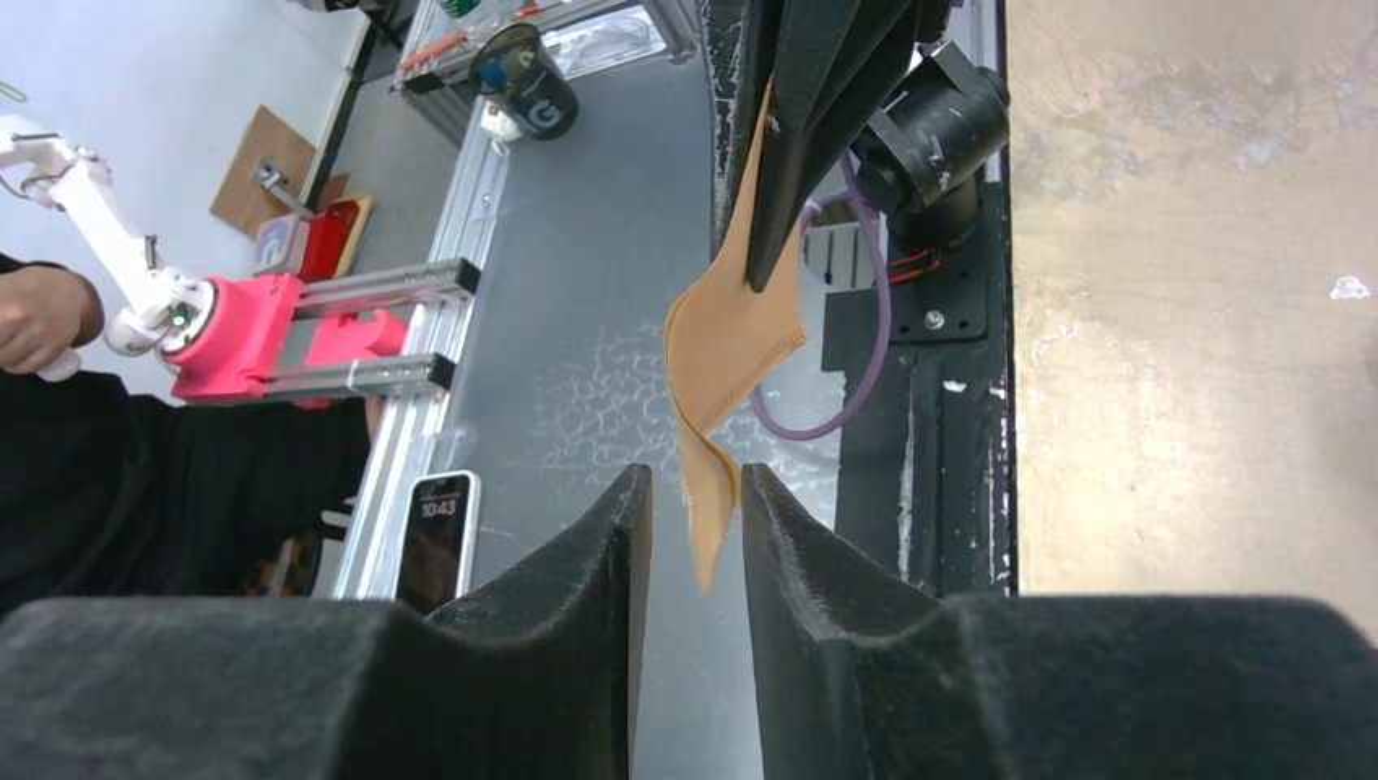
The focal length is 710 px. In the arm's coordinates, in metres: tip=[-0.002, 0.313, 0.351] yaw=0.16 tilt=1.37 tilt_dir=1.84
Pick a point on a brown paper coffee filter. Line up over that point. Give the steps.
Brown paper coffee filter: pixel (733, 329)
Going straight down, the gripper lands at: (946, 644)
Offset right in the picture ≈ 0.005 m (measured in the arm's xy plane; from this camera angle, the point appears left of the landing spot)
Offset up in the picture ≈ 0.041 m
Picture right, in the arm's axes = (cos(yaw), sin(yaw)) = (cos(0.16), sin(0.16)) = (0.987, 0.159)
Picture up, in the arm's axes = (-sin(yaw), cos(yaw)) = (-0.159, 0.987)
Move = offset right × picture right + offset up × picture up = 0.005 × (0.987, 0.159) + 0.041 × (-0.159, 0.987) = (-0.002, 0.041) m
Goal = tip + move = (-0.002, 0.313) + (-0.002, 0.041) = (-0.004, 0.354) m
Distance to move = √((-0.002)² + 0.041²) = 0.041 m
Already lined up (within 0.02 m)? 0.041 ≥ 0.02, so no
